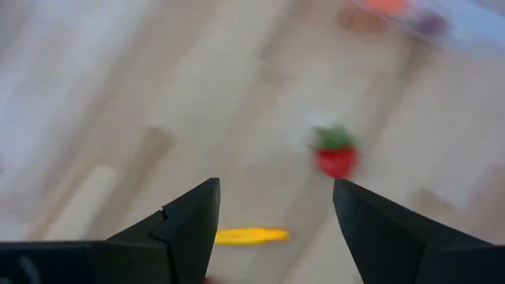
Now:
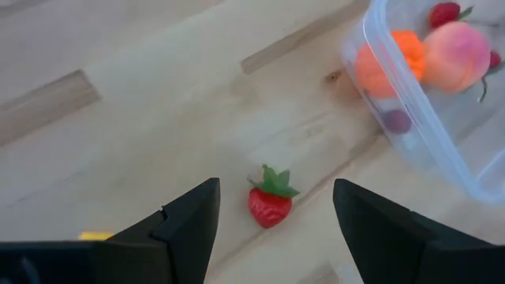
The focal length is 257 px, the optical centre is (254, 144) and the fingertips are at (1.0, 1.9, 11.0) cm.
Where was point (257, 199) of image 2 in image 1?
[323, 158]
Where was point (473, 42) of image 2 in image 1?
out of view
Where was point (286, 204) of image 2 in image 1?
[350, 152]
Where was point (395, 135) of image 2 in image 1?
[437, 35]
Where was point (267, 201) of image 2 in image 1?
[333, 156]
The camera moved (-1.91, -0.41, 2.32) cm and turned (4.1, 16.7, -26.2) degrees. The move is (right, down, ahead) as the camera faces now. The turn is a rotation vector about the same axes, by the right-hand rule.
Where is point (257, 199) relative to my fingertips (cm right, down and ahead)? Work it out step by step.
Match in image 1: (323, 158)
Lens distortion: small
Corrected for the turn = (323, 158) rotated by (-4.1, -16.7, 26.2) degrees = (232, 187)
Disparity in x = 232 − 257 = -25 px
Pixels from centre = 232 − 254 = -22 px
Depth = (focal length × move right − pixels from centre × move ahead) ÷ disparity = (257 × (-1.91) − (-22) × 2.32) ÷ (-25) = (-490.87 − (-51.04)) ÷ (-25) = -439.83 ÷ (-25) = 17.6 cm
Right of the camera = (x − centre x) × depth ÷ focal length = (257 − 254) × 17.6 ÷ 257 = 0.2 cm
Down from the camera = (y − centre y) × depth ÷ focal length = (199 − 144) × 17.6 ÷ 257 = 3.8 cm
From the fingertips = (right, down, depth) − fingertips = (0.2, 3.8, 17.6) − (1.0, 1.9, 11.0) = (-0.8, 1.9, 6.6) cm
Between the fingers? no
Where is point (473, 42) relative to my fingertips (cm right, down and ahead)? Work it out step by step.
Match in image 1: out of view, so can't triangulate
Depth ≈ 20.3 cm
Right of the camera ≈ 17.5 cm
Down from the camera ≈ -8.2 cm
From the fingertips = (right, down, depth) − fingertips = (17.5, -8.2, 20.3) − (1.0, 1.9, 11.0) = (16.5, -10.1, 9.3) cm
Between the fingers? no
